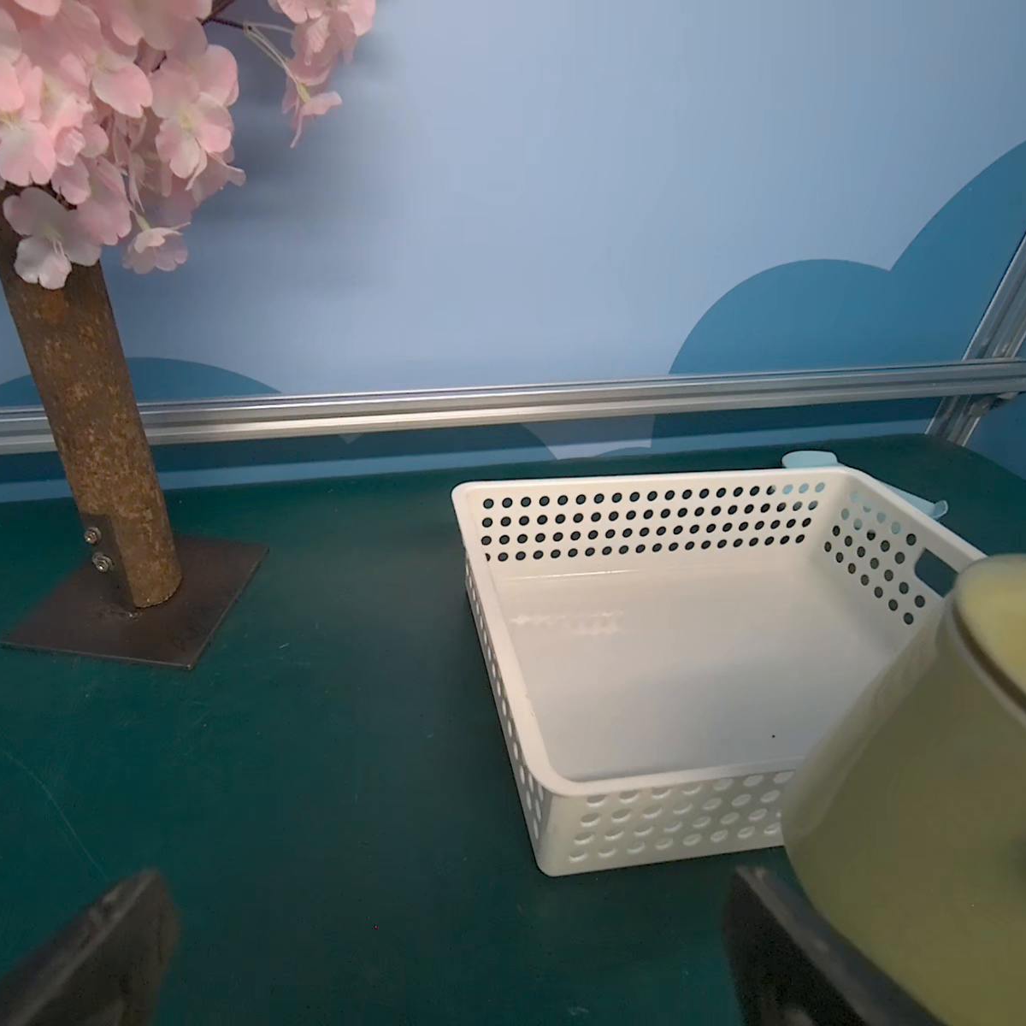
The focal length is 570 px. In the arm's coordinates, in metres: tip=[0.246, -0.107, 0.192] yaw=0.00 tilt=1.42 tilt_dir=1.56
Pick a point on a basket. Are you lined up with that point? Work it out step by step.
Basket: at (643, 524)
Going straight down, the gripper lands: below the picture
Error right in the picture ≈ 0.162 m
Error up in the picture ≈ 0.341 m
Picture right, in the arm's axes = (cos(yaw), sin(yaw)) = (cos(0.00), sin(0.00)) = (1.000, 0.000)
Picture up, in the arm's axes = (-sin(yaw), cos(yaw)) = (0.000, 1.000)
Move = error right * picture right + error up * picture up = 0.162 * (1.000, 0.000) + 0.341 * (0.000, 1.000) = (0.162, 0.341) m
Target = tip + move = (0.246, -0.107) + (0.162, 0.341) = (0.408, 0.234) m
Distance to move = sqrt(0.162^2 + 0.341^2) = 0.378 m
Lined up (within 0.02 m)? 0.378 >= 0.02, so no
